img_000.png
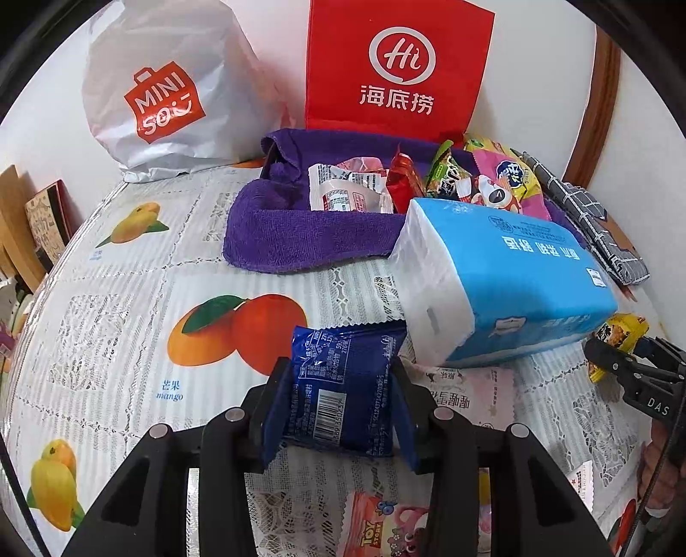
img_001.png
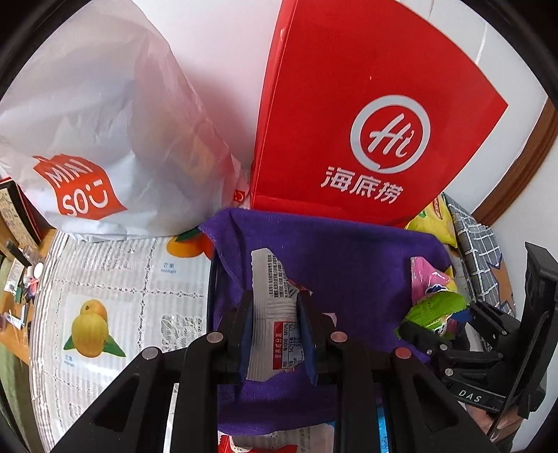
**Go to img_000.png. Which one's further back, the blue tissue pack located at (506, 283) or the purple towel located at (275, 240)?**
purple towel

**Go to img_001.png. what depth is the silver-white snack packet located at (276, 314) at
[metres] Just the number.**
0.110

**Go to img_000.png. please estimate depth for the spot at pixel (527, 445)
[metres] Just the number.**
0.054

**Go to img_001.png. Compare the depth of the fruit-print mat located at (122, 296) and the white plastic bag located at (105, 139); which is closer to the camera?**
white plastic bag

